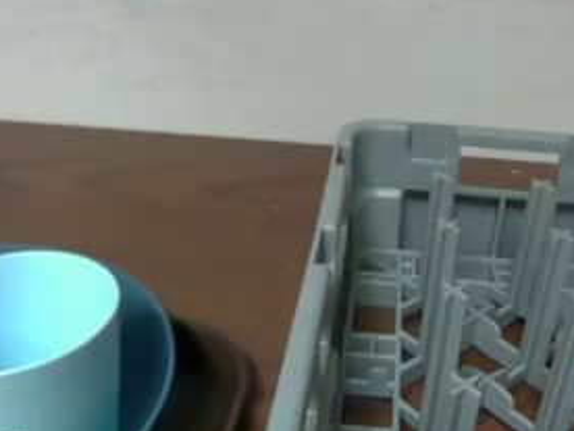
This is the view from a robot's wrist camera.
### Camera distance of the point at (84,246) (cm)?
46.7

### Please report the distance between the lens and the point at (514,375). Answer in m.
0.336

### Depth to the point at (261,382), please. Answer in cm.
34.6

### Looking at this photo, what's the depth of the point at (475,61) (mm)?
566

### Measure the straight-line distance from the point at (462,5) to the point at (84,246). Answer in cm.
34.8

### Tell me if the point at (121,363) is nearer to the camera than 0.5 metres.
yes

